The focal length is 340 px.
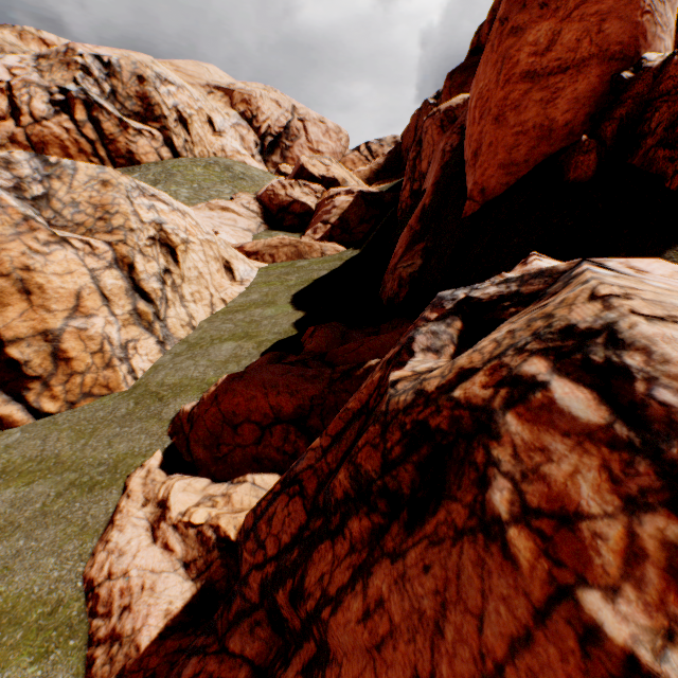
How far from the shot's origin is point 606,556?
1342mm

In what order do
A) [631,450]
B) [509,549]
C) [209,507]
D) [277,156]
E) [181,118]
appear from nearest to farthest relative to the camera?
[631,450] < [509,549] < [209,507] < [181,118] < [277,156]

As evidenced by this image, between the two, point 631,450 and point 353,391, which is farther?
point 353,391

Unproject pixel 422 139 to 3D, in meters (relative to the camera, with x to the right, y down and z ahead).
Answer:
(3.79, -9.09, 15.43)

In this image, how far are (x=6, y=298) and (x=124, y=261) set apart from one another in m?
3.44

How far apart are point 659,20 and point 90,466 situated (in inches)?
614

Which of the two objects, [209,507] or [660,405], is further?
[209,507]

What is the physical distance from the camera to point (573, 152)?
671cm

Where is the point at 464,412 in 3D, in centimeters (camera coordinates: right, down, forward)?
(79, 47, 214)

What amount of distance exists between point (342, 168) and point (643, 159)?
3579 cm

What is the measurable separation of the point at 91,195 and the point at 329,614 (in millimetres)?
15757

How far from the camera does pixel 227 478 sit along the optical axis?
7309 millimetres

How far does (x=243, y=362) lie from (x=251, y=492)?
5.61m

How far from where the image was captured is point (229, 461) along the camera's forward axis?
7629 millimetres

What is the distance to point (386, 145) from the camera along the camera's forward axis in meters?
76.9

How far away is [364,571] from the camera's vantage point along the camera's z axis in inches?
95.0

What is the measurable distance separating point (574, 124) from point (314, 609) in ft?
31.1

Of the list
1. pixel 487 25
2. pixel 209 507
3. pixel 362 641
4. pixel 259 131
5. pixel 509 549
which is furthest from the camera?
pixel 259 131

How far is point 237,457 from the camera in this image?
7609mm

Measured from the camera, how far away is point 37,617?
5.45 meters

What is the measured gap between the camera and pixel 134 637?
476 centimetres

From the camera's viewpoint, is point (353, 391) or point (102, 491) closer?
point (353, 391)

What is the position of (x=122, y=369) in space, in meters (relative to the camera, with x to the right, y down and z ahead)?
(-7.07, 0.99, 11.06)
